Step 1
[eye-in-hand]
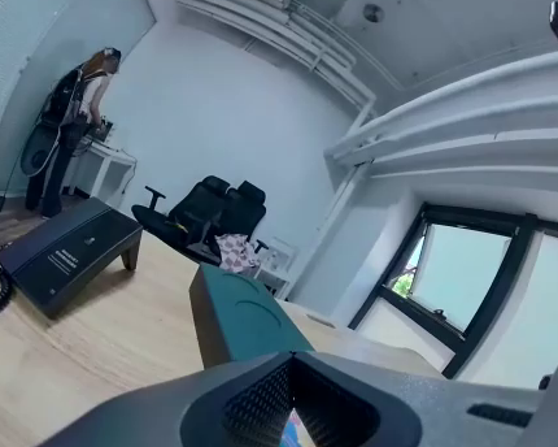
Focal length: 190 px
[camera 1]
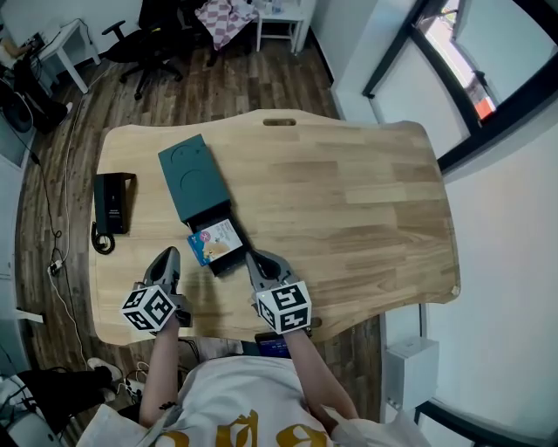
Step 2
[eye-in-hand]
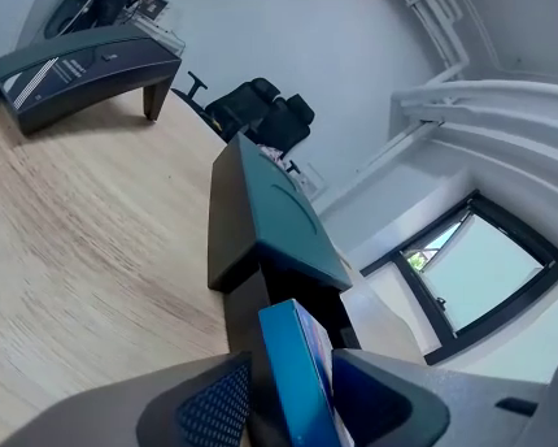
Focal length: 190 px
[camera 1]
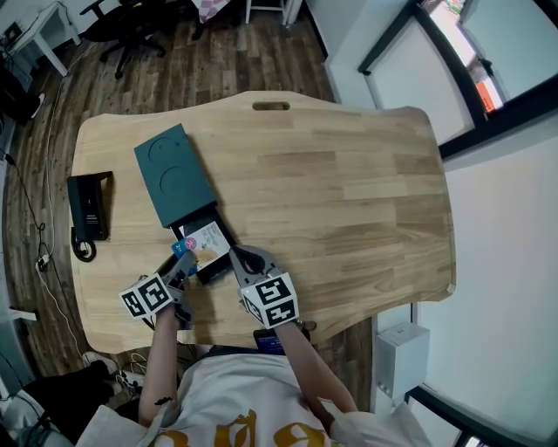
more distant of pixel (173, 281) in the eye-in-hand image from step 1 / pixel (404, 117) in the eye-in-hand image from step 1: Pixel (404, 117) in the eye-in-hand image from step 1
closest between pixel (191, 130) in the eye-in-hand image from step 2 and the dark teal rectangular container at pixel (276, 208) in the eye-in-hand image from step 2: The dark teal rectangular container at pixel (276, 208) in the eye-in-hand image from step 2
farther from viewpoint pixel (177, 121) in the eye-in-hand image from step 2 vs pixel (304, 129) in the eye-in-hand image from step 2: Pixel (304, 129) in the eye-in-hand image from step 2
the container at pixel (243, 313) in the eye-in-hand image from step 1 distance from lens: 27.7 centimetres
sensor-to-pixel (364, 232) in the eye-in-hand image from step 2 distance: 162.8 centimetres
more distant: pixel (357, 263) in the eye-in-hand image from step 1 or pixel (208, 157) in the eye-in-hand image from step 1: Pixel (208, 157) in the eye-in-hand image from step 1
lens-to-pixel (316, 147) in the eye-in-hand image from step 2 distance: 227.5 centimetres
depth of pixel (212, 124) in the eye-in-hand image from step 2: 159.0 centimetres
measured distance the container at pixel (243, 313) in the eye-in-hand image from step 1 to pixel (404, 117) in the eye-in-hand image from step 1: 155.9 centimetres
